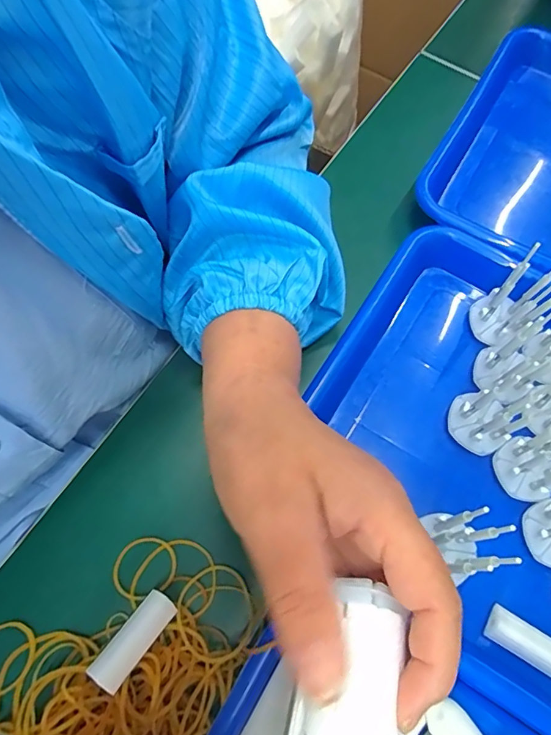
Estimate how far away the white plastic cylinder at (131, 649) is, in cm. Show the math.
Endpoints: (166, 595), (97, 685)
Physical size ≈ 5.7 cm
Apparent size = sqrt((166 - 97)^2 + (685 - 595)^2) = 113 px
Focal length ≈ 480 px
Depth = focal length * physical size / apparent size = 480 * 5.7 / 113 = 24.2 cm
